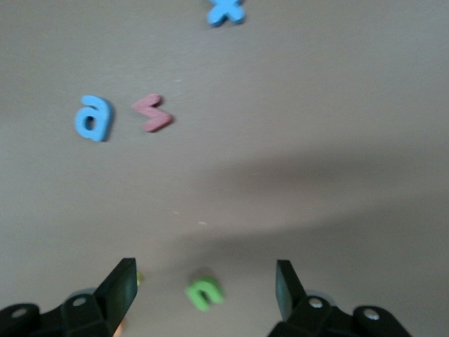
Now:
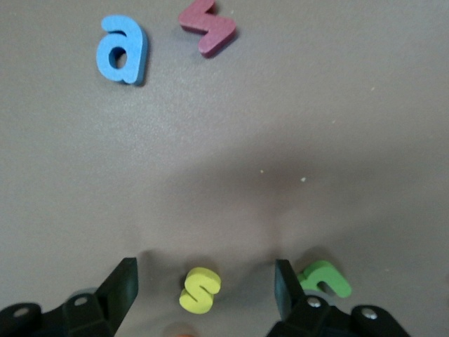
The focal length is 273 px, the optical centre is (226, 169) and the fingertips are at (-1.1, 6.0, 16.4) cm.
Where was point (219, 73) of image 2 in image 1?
[157, 142]
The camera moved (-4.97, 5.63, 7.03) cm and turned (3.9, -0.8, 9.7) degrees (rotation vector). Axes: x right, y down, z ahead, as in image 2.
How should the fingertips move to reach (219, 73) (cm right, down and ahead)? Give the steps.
In image 1: (157, 142)
Lens distortion: small
Without the rotation = (157, 142) rotated by (-3.9, 0.8, -9.7) degrees = (159, 172)
Disparity in y = 172 - 73 = 99 px
Pixels from centre = 172 - 169 = 3 px
Depth = (focal length * move down - pixels from centre * move ahead) / disparity = (273 * 5.63 - 3 * 7.03) / 99 = (1536.99 - 21.09) / 99 = 1515.9 / 99 = 15.3 cm
Right of the camera = (x - centre x) * depth / focal length = (219 - 226) * 15.3 / 273 = -0.4 cm
Down from the camera = (y - centre y) * depth / focal length = (73 - 169) * 15.3 / 273 = -5.4 cm
Offset = (right, down, depth) - fingertips = (-0.4, -5.4, 15.3) - (-1.1, 6.0, 16.4) = (0.7, -11.4, -1.1) cm
Would the fingertips close on that exact spot? no
